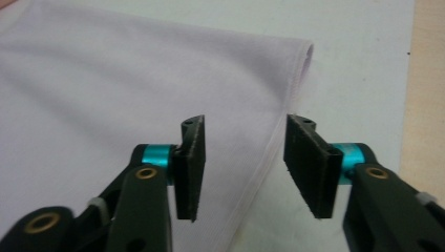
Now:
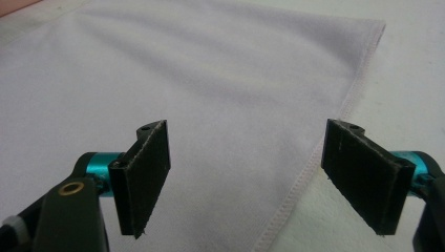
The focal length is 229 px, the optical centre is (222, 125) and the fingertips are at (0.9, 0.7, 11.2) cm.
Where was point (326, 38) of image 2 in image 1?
[254, 62]
